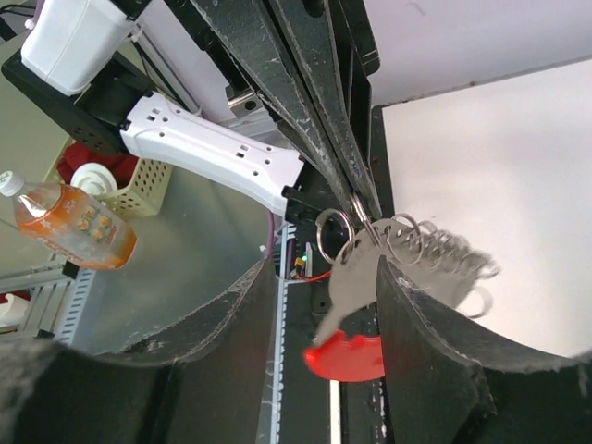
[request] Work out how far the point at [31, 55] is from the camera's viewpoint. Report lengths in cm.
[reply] 37.3cm
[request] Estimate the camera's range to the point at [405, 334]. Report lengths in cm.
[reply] 9.2cm
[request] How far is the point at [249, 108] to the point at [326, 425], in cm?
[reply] 35.8cm
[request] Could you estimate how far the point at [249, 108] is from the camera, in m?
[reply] 0.207m
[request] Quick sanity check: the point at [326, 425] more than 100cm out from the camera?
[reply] no
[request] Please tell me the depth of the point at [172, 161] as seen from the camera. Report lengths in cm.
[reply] 45.8cm
